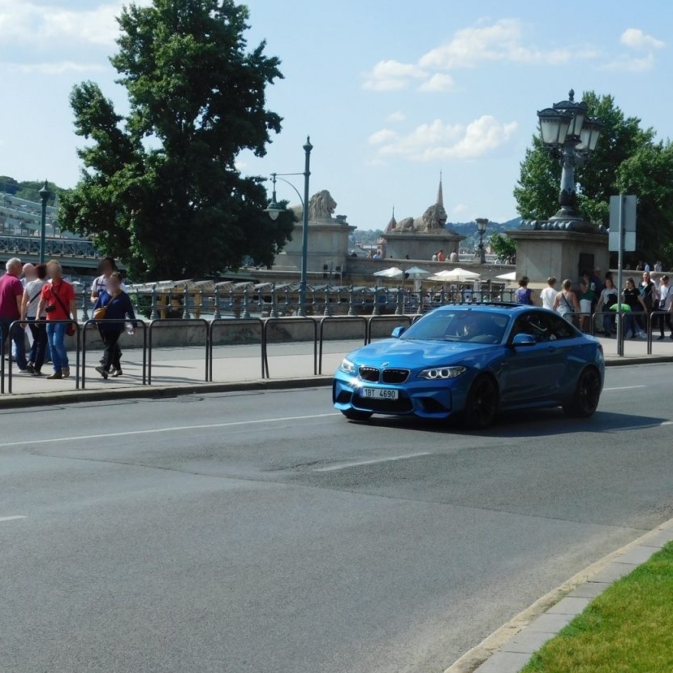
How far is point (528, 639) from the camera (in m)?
6.070
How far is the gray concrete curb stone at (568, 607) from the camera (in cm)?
675.4
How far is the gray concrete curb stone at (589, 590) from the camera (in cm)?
713.3
